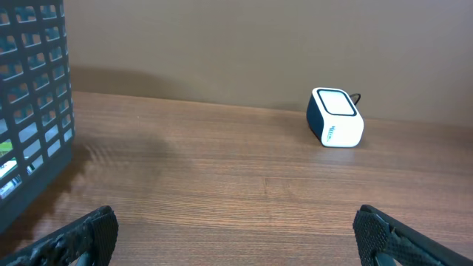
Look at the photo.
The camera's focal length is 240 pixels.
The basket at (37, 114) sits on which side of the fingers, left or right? Left
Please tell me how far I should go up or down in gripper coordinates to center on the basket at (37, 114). 3.1 cm down
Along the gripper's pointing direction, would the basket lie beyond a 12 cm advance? Yep
